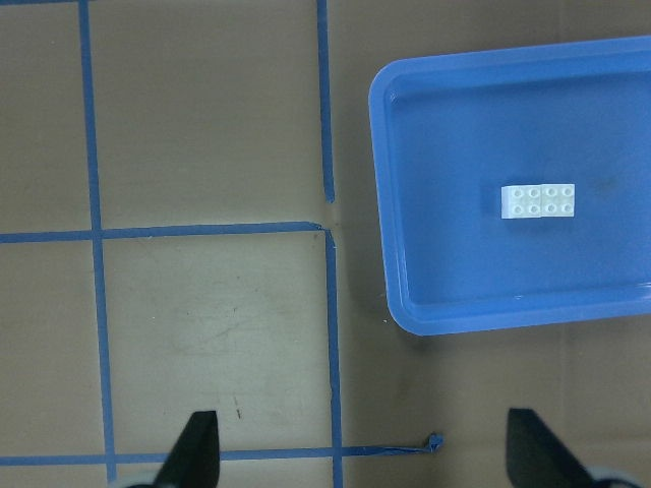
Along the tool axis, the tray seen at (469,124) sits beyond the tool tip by 33.8 cm.
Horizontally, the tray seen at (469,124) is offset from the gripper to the right.
